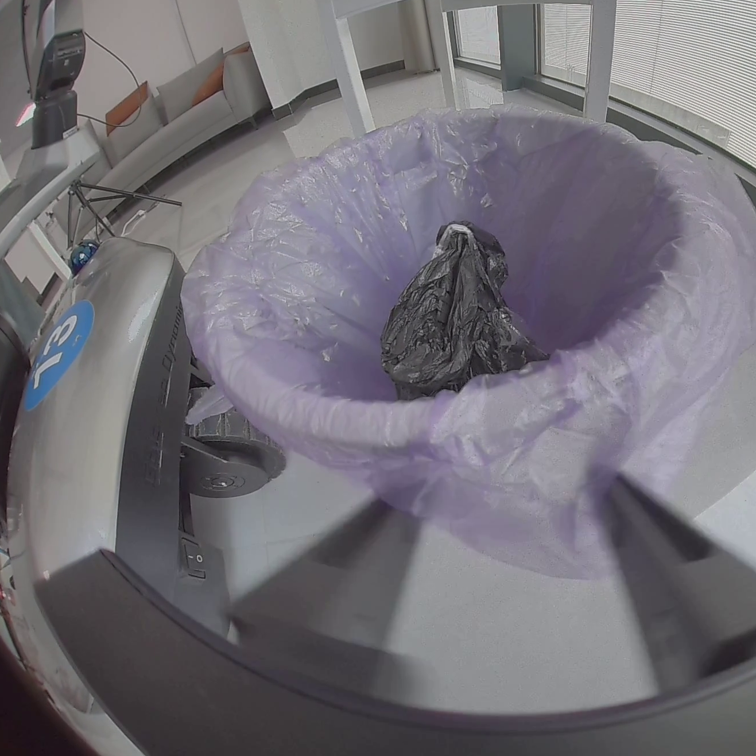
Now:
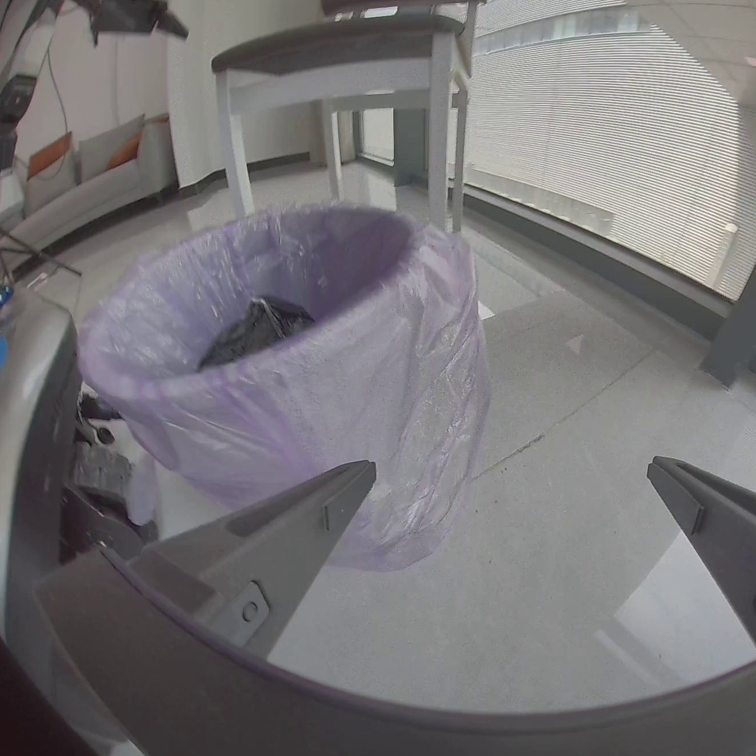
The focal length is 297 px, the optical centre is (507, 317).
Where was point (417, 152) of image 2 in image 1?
[527, 54]
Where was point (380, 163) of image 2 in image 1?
[484, 67]
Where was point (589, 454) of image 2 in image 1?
[733, 414]
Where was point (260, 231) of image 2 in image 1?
[411, 141]
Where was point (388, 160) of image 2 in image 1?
[494, 63]
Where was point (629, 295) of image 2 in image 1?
out of view
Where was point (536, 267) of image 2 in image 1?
hidden
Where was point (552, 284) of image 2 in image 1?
hidden
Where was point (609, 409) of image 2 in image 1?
[755, 368]
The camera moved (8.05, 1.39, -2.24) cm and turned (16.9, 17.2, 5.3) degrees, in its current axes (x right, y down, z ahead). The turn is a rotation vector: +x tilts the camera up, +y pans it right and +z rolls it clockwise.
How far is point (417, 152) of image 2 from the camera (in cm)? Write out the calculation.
Match in image 1: (527, 54)
Lens distortion: too large to triangulate
Depth: about 127.2 cm
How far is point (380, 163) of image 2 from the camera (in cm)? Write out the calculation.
Match in image 1: (484, 67)
Lens distortion: too large to triangulate
Depth: about 168.6 cm
